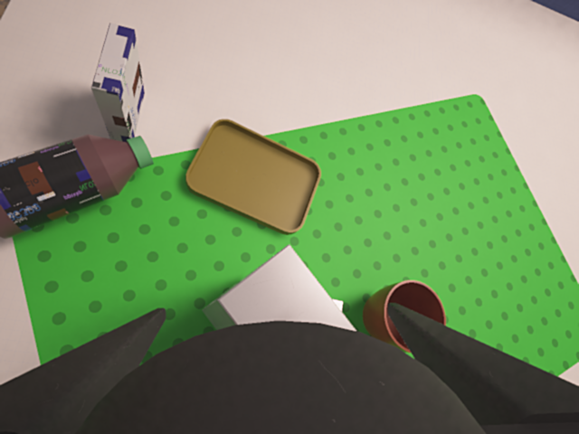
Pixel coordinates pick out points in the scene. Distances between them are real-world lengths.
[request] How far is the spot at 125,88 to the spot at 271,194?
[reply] around 18 centimeters
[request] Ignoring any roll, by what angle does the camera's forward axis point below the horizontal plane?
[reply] around 66 degrees
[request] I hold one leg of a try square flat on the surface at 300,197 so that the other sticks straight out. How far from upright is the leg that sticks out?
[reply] around 0 degrees
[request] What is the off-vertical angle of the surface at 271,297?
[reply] around 90 degrees
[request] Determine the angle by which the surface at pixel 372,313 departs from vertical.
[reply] around 6 degrees
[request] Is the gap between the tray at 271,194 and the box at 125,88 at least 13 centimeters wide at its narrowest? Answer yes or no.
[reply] no
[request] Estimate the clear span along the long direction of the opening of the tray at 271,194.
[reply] around 13 centimeters
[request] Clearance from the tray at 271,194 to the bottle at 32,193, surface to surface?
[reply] around 3 centimeters
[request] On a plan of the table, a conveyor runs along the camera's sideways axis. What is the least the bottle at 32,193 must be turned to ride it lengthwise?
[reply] around 31 degrees
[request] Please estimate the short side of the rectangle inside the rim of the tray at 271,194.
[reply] around 9 centimeters
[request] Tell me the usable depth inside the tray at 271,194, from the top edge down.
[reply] around 1 centimeter
